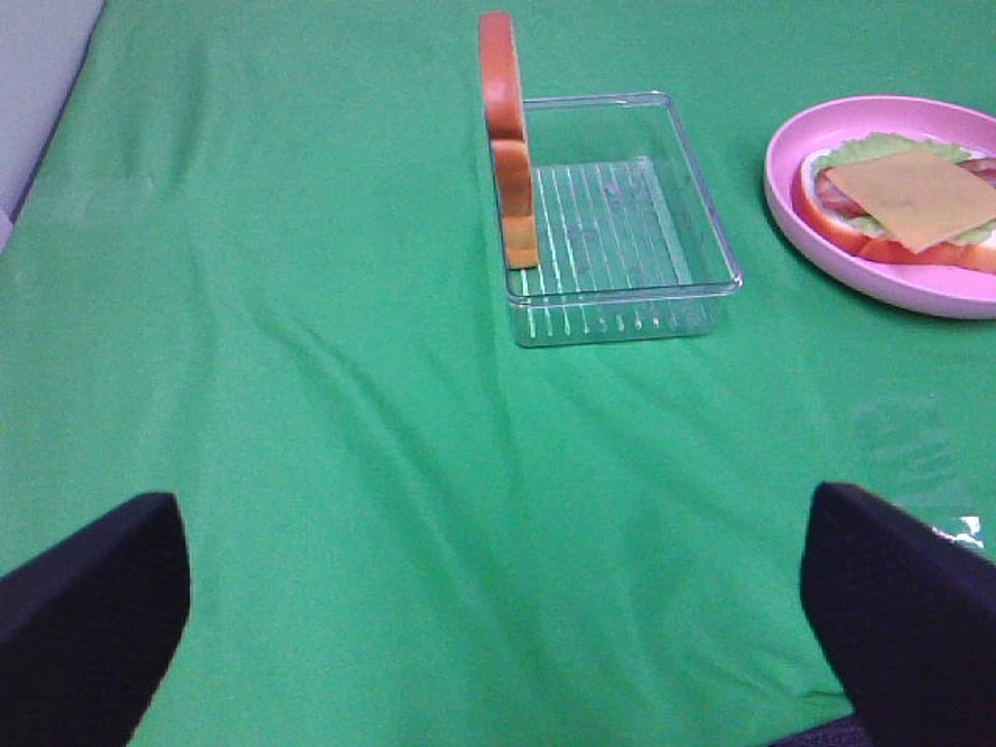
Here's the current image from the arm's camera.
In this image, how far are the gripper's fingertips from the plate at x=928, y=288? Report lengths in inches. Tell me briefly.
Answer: approx 16.3 inches
